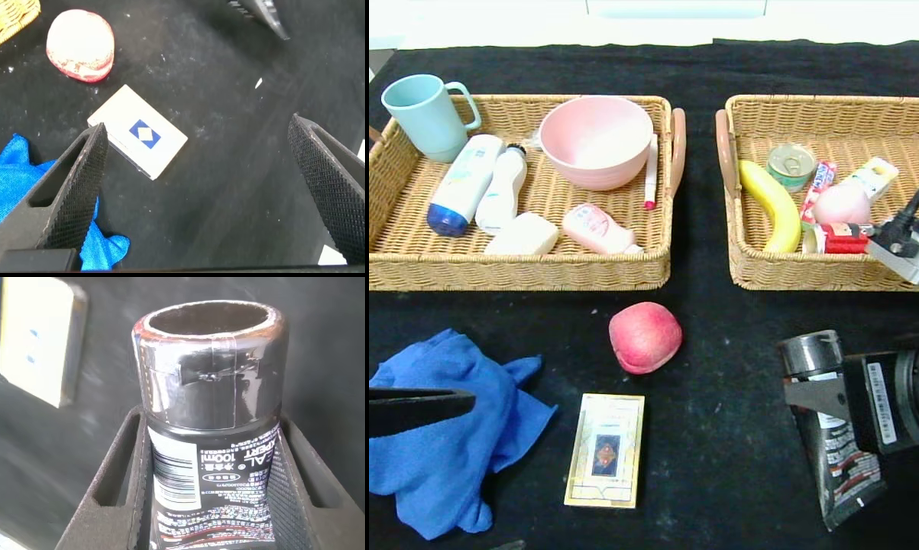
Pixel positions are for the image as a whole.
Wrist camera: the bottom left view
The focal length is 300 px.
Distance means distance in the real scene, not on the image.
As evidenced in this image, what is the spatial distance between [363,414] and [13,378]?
0.913ft

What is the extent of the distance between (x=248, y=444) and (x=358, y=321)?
0.120 meters

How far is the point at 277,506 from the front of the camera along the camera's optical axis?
9.9 cm

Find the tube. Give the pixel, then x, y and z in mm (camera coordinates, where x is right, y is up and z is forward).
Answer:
(208, 470), at (9, -19, 101)

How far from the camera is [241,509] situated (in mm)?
111

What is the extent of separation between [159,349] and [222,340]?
0.059 ft

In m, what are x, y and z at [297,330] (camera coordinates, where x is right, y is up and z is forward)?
(0.069, 0.049, 0.181)

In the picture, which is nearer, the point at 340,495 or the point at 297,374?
the point at 340,495

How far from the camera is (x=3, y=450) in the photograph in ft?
1.091

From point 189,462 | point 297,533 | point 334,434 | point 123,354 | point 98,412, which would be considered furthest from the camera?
point 98,412

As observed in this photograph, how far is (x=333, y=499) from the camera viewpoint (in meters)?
0.081

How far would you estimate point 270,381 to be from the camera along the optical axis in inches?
3.58

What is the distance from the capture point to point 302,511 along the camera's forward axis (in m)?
0.076

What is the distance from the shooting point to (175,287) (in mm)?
205

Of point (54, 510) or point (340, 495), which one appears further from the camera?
point (54, 510)

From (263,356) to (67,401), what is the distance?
21.9 cm

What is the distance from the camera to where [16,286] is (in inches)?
9.46

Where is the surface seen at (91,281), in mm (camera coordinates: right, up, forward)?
(-69, 100, 231)
